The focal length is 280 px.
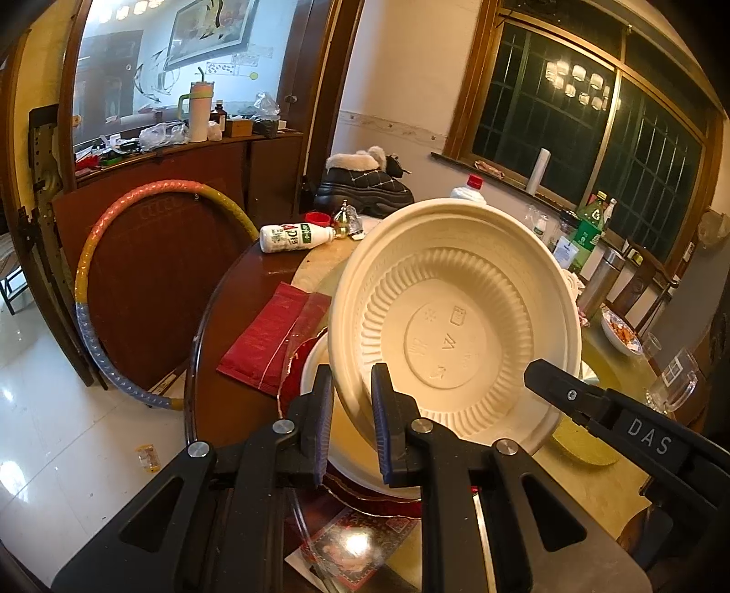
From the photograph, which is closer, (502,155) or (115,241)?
(115,241)

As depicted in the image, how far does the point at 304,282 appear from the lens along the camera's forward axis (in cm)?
45.7

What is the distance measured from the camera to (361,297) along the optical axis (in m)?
0.135

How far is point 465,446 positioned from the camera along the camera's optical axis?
7.3 centimetres

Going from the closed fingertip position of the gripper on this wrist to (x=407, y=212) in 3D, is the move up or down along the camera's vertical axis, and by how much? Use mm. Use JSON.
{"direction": "up", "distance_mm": 78}

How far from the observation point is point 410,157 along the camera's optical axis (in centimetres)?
162.5

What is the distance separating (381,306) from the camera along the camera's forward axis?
0.513 feet

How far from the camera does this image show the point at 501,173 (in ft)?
4.546

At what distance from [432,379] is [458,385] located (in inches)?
0.69

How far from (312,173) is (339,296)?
1760mm

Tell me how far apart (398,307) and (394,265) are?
0.025 metres

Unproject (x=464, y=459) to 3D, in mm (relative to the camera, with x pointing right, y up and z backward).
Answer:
(31, -43, -63)

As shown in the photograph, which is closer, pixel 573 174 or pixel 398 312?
pixel 398 312

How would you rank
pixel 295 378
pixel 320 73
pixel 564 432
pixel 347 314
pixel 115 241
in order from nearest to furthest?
1. pixel 347 314
2. pixel 295 378
3. pixel 564 432
4. pixel 115 241
5. pixel 320 73

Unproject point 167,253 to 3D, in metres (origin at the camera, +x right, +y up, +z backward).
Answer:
(-0.708, 0.179, -0.910)

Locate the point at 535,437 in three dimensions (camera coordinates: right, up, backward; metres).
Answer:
(0.101, -0.075, -0.116)

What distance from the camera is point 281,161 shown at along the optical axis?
1.337 m

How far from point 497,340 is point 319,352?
0.394 feet

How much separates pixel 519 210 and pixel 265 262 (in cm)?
162.0

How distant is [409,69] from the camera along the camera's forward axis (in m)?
1.313

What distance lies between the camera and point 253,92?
1.064m

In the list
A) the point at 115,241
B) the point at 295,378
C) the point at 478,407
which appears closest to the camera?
the point at 478,407

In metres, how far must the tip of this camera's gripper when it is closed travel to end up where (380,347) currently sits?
0.032

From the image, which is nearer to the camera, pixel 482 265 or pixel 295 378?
pixel 482 265

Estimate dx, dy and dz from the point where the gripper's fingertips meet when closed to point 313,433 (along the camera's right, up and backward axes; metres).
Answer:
(-0.011, -0.005, 0.053)

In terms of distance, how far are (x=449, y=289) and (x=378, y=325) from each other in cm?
5.3

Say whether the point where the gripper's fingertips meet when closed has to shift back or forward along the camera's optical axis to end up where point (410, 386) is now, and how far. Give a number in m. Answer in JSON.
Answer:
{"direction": "forward", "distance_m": 0.026}
